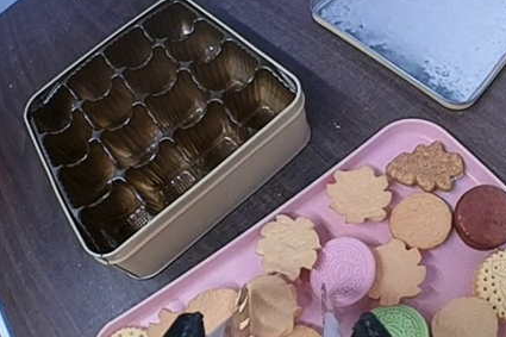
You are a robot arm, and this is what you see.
After a vertical flip (top swapped with bottom), which half of the image would the cookies be in, left or right?
right
To move the cookies toward the frame edge it is already nearest, should the wrist yaw right or left?
left
